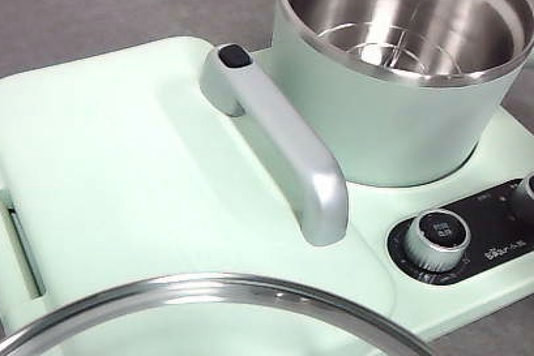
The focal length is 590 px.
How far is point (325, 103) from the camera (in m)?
0.351
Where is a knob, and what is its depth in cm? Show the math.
Location: (438, 236)
Opposite edges: (422, 268), (450, 211)
Apparent size = √((450 − 422)² + (268 − 211)²) = 64 px
Physical size ≈ 3.9 cm
Depth = focal length × physical size / apparent size = 590 × 3.9 / 64 = 36.0 cm
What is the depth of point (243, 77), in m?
0.335
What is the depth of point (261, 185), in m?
0.337
